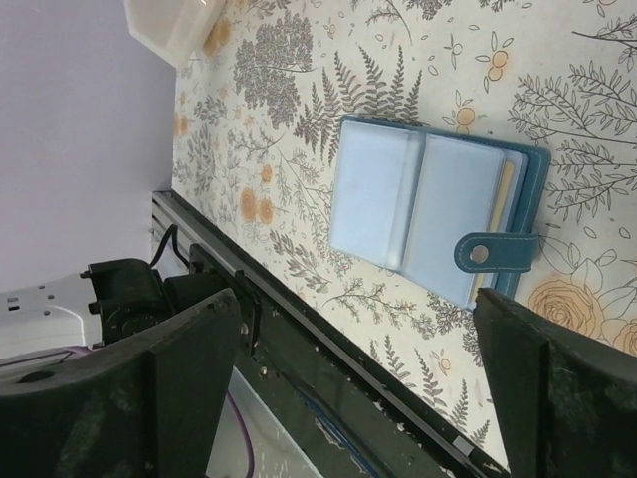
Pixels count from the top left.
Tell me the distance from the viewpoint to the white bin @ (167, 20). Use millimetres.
It's 528 mm away.

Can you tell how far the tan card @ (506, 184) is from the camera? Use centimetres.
Around 22.5 cm.

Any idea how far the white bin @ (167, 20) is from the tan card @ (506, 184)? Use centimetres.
They're about 47.1 cm apart.

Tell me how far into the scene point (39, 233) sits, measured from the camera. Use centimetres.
The depth is 71.2 cm.

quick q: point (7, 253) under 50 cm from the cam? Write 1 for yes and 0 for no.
0

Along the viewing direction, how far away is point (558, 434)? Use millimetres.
It's about 81 mm away.

